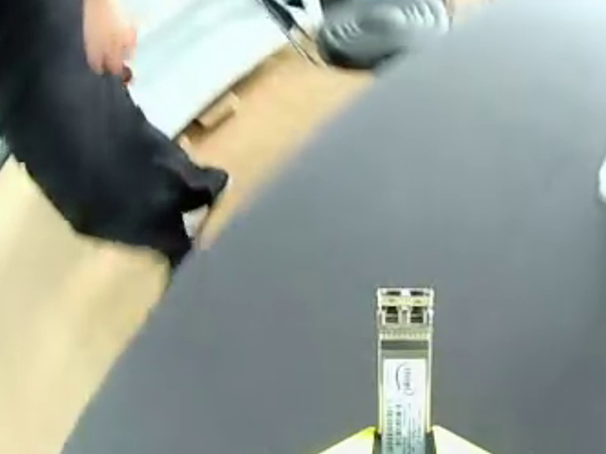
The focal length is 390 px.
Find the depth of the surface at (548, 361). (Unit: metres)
around 0.196 m
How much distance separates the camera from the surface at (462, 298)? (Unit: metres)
around 0.233 m
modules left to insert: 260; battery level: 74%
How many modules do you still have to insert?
260 modules
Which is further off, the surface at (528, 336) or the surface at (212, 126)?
the surface at (212, 126)
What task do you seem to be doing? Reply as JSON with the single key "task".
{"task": "handling an optical transceiver module"}
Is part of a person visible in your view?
Yes, part of a person in dark clothing is visible.
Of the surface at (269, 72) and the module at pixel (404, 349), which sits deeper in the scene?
the surface at (269, 72)
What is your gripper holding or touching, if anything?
a metal optical transceiver module
